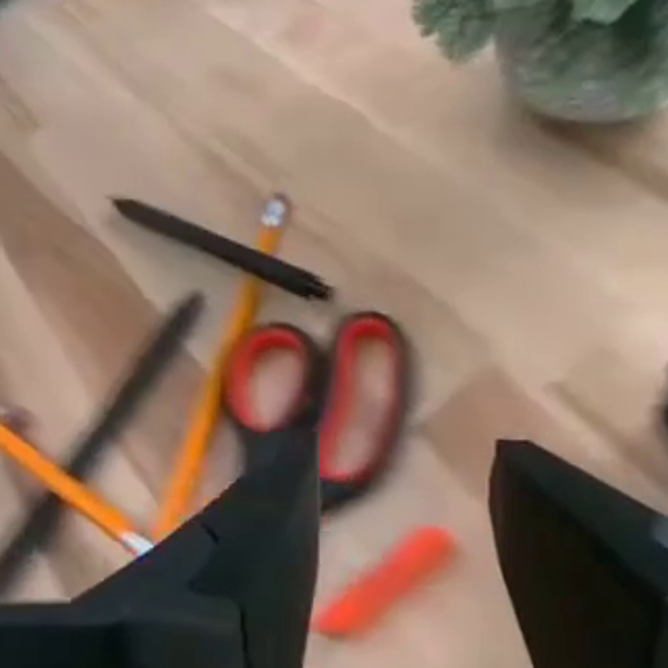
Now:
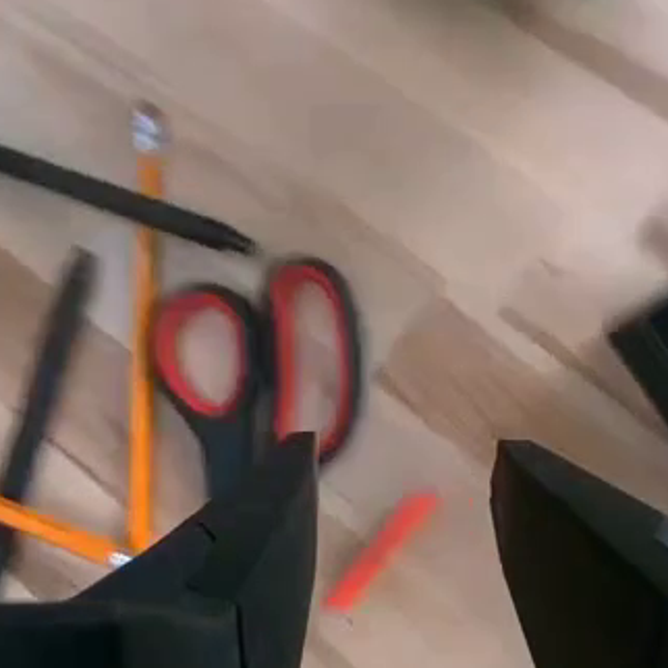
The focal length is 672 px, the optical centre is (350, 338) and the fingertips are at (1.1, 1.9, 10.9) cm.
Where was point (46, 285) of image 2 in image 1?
[159, 314]
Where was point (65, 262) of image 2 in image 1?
[180, 299]
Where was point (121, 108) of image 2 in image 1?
[260, 199]
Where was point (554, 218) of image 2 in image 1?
[617, 312]
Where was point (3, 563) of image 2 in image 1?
[38, 542]
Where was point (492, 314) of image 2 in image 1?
[543, 386]
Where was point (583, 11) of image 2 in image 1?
[664, 158]
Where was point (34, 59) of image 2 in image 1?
[207, 162]
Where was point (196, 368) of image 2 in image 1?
[258, 394]
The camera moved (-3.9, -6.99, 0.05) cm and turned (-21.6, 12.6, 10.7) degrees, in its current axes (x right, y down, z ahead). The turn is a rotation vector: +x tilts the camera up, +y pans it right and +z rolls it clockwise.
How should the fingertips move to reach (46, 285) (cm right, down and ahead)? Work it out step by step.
Match in image 1: (159, 314)
Lens distortion: small
With the camera's turn undone = (159, 314) rotated by (21.6, -12.6, -10.7) degrees = (-68, 89)
Disparity in y = 89 - 285 = -196 px
Pixels from centre = 89 - 338 = -249 px
Depth = (focal length * move down - pixels from centre * move ahead) / disparity = (672 * (-6.99) - (-249) * 0.05) / (-196) = (-4697.28 - (-12.45)) / (-196) = -4684.83 / (-196) = 23.9 cm
Right of the camera = (x - centre x) * depth / focal length = (46 - 350) * 23.9 / 672 = -10.8 cm
Down from the camera = (y - centre y) * depth / focal length = (285 - 338) * 23.9 / 672 = -1.9 cm
From the fingertips = (right, down, depth) - fingertips = (-10.8, -1.9, 23.9) - (1.1, 1.9, 10.9) = (-11.9, -3.8, 13.0) cm
Is that point where the fingertips would close? no
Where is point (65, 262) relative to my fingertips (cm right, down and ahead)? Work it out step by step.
Match in image 1: (180, 299)
Lens distortion: small
With the camera's turn undone = (180, 299) rotated by (21.6, -12.6, -10.7) degrees = (-48, 66)
Disparity in y = 66 - 262 = -196 px
Pixels from centre = 66 - 338 = -272 px
Depth = (focal length * move down - pixels from centre * move ahead) / disparity = (672 * (-6.99) - (-272) * 0.05) / (-196) = (-4697.28 - (-13.6)) / (-196) = -4683.68 / (-196) = 23.9 cm
Right of the camera = (x - centre x) * depth / focal length = (65 - 350) * 23.9 / 672 = -10.1 cm
Down from the camera = (y - centre y) * depth / focal length = (262 - 338) * 23.9 / 672 = -2.7 cm
From the fingertips = (right, down, depth) - fingertips = (-10.1, -2.7, 23.9) - (1.1, 1.9, 10.9) = (-11.2, -4.6, 13.0) cm
Is that point where the fingertips would close? no
